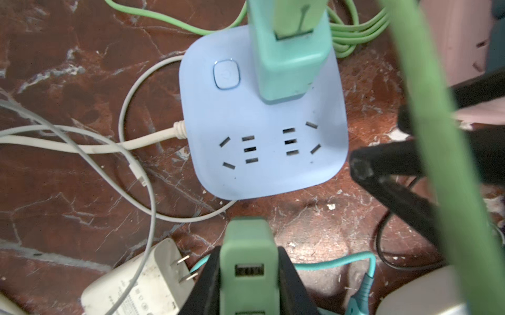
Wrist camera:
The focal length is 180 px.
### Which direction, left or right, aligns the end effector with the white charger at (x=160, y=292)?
left

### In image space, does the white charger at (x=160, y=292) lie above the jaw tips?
no

